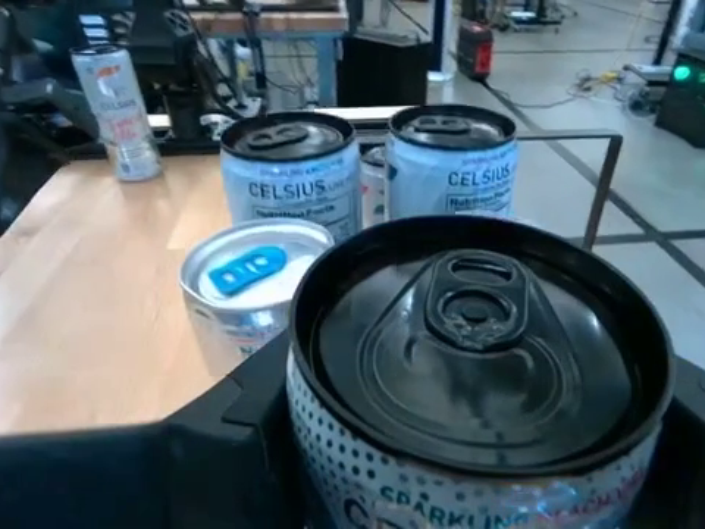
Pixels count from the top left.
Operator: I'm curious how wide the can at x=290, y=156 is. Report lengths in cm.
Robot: approximately 5.3 cm
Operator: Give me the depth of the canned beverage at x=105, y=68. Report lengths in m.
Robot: approximately 0.535 m
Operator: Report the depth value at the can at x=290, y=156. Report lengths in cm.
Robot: approximately 17.8 cm
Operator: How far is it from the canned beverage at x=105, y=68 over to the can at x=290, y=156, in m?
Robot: approximately 0.494 m
